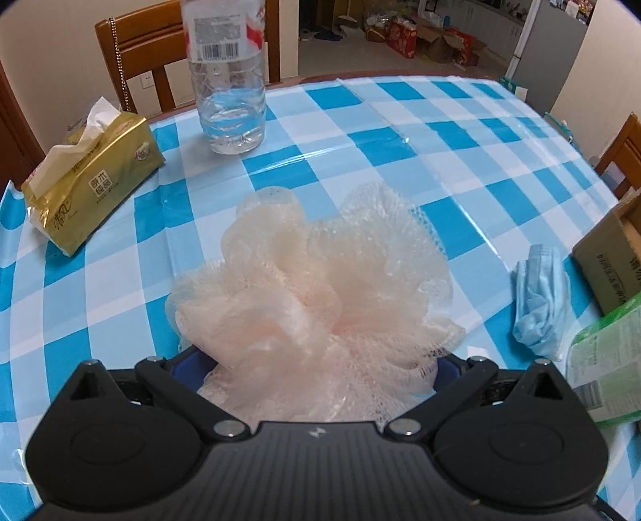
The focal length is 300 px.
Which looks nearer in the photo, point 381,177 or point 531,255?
point 531,255

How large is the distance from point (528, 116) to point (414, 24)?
2.817 m

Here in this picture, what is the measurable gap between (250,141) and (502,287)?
264mm

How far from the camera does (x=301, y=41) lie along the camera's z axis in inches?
92.66

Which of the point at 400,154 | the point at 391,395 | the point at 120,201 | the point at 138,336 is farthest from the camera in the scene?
the point at 400,154

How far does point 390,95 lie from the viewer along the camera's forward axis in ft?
1.156

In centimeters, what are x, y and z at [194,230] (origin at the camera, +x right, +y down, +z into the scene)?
(-9.8, -3.1, 22.4)

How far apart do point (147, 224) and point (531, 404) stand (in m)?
0.273

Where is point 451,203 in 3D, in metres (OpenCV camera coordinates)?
(0.126, -0.062, 0.256)

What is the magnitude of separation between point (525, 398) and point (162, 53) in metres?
0.723

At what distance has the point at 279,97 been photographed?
331mm

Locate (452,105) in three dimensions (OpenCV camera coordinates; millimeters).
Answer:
(200, -244, 361)

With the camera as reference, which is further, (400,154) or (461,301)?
(400,154)

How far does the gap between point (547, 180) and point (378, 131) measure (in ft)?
0.797

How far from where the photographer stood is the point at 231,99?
218mm

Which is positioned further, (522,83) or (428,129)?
(522,83)

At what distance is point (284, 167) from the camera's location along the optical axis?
0.264m

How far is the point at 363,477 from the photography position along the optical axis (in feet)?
0.148

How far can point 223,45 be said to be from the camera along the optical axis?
0.166 metres

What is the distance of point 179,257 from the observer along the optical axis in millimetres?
212

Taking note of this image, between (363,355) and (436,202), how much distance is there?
0.190 meters

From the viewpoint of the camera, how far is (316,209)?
0.791ft

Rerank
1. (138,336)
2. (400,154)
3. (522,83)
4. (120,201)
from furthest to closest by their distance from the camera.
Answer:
(522,83) > (400,154) > (120,201) > (138,336)
